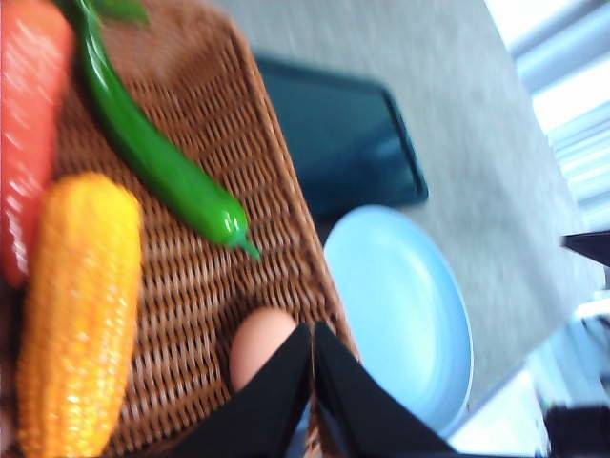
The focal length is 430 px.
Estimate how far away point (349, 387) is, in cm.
8.7
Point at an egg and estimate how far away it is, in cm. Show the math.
Location: (265, 328)
Edges: (230, 370), (281, 310)
Size in pixels = sqrt((281 - 230)^2 + (370 - 310)^2) = 79 px
Actual size: about 4.6 cm
Depth = focal length * actual size / size in pixels = 430 * 4.6 / 79 = 25.0 cm
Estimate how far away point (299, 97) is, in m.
0.42
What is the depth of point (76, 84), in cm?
26.4
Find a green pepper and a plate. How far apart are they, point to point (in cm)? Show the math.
Green pepper: pixel (174, 178), depth: about 26.1 cm
Plate: pixel (396, 285), depth: about 42.6 cm
Offset across the image: about 18.5 cm
Depth offset = 42.6 - 26.1 = 16.5 cm
Distance = sqrt(offset across the image^2 + depth offset^2) = sqrt(18.5^2 + 16.5^2) = 24.8 cm
